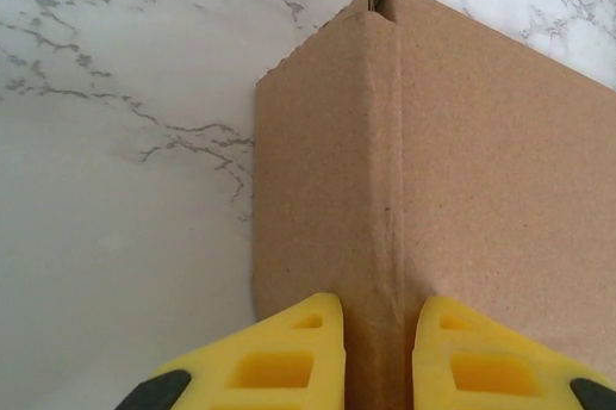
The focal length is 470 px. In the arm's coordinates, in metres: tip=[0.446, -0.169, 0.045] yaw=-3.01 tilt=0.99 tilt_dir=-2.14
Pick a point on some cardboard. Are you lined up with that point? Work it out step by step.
Cardboard: at (436, 159)
Where the gripper would land if lowered vertically: (275, 310)
Error right in the picture ≈ 0.004 m
Error up in the picture ≈ 0.034 m
Picture right, in the arm's axes = (cos(yaw), sin(yaw)) = (cos(-3.01), sin(-3.01)) = (-0.991, -0.131)
Picture up, in the arm's axes = (-sin(yaw), cos(yaw)) = (0.131, -0.991)
Move = error right × picture right + error up × picture up = 0.004 × (-0.991, -0.131) + 0.034 × (0.131, -0.991) = (0.000, -0.034) m
Goal = tip + move = (0.446, -0.169) + (0.000, -0.034) = (0.446, -0.203) m
Distance to move = √(0.000² + (-0.034)²) = 0.034 m
Lined up (within 0.02 m)? 0.034 ≥ 0.02, so no
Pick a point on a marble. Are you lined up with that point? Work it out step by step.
Marble: at (144, 8)
Where the gripper would land if lowered vertically: (275, 310)
Error right in the picture ≈ -0.040 m
Error up in the picture ≈ 0.070 m
Picture right, in the arm's axes = (cos(yaw), sin(yaw)) = (cos(-3.01), sin(-3.01)) = (-0.991, -0.131)
Picture up, in the arm's axes = (-sin(yaw), cos(yaw)) = (0.131, -0.991)
Move = error right × picture right + error up × picture up = -0.040 × (-0.991, -0.131) + 0.070 × (0.131, -0.991) = (0.049, -0.064) m
Goal = tip + move = (0.446, -0.169) + (0.049, -0.064) = (0.495, -0.233) m
Distance to move = √(0.049² + (-0.064)²) = 0.081 m
Lined up (within 0.02 m)? 0.081 ≥ 0.02, so no
